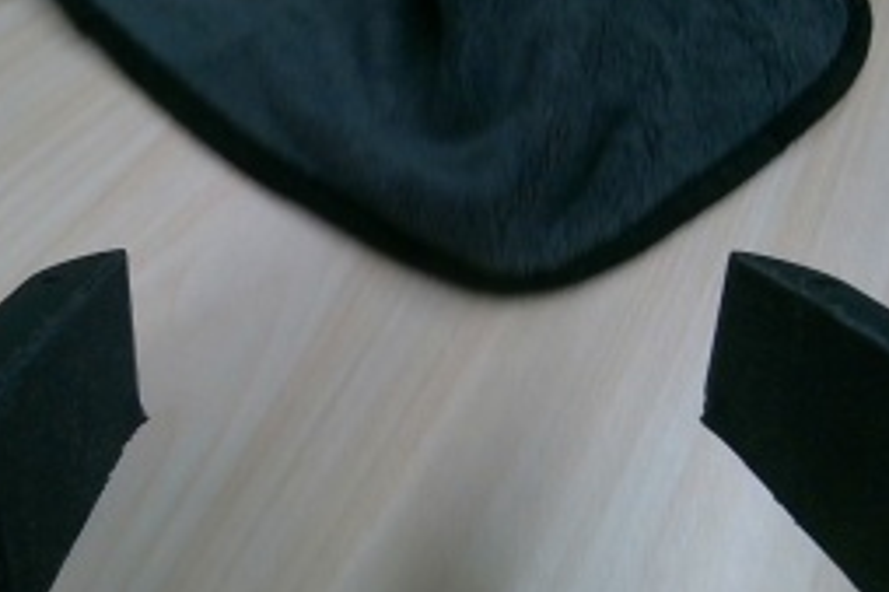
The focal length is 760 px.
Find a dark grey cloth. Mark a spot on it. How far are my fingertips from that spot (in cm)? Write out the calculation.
Where the fingertips would meet: pixel (421, 292), depth ≈ 11.4 cm
Dark grey cloth: pixel (467, 26), depth ≈ 20.5 cm
Forward = object depth - fingertip depth = 20.5 - 11.4 = 9.1 cm
Right of the fingertips ≈ 2.0 cm
Down from the fingertips ≈ -6.6 cm
Total distance = sqrt(forward^2 + right^2 + down^2) = sqrt(9.1^2 + 2.0^2 + (-6.6)^2) = 11.4 cm
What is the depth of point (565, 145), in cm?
19.7
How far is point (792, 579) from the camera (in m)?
0.152
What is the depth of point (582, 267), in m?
0.188
